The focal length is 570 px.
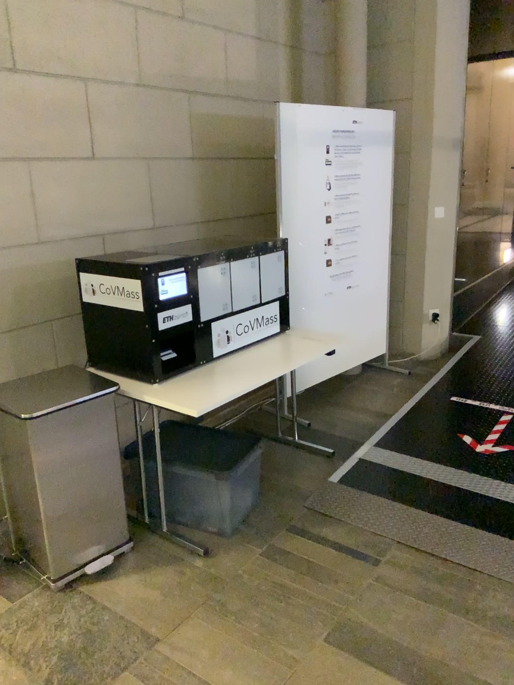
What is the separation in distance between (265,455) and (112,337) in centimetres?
123

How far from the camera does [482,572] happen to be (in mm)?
2246

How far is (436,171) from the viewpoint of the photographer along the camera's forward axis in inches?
170

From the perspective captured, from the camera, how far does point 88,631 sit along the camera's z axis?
203cm

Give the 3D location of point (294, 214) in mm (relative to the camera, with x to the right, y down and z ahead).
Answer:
(238, -746, 3516)

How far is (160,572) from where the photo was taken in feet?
7.63

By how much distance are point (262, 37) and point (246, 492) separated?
3.15m

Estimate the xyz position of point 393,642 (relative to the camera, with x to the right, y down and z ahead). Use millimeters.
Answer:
(468, 1045, 1938)

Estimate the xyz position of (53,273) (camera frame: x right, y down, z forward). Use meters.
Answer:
(-1.02, -0.31, 2.88)

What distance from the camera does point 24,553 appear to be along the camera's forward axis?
243 centimetres

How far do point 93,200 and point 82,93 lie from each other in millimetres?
530

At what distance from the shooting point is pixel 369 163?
401 cm

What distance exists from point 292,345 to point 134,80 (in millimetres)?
1701

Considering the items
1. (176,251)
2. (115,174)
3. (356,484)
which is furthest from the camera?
(176,251)

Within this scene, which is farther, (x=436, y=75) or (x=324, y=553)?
(x=436, y=75)

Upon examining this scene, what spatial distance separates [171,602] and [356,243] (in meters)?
2.71

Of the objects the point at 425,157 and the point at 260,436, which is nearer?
the point at 260,436

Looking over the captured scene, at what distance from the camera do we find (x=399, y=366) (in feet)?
14.9

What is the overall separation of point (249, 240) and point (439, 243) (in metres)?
1.61

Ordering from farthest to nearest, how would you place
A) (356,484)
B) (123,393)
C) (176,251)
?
(176,251) → (356,484) → (123,393)

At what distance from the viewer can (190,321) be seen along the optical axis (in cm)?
255

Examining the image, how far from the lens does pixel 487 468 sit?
2.91 m
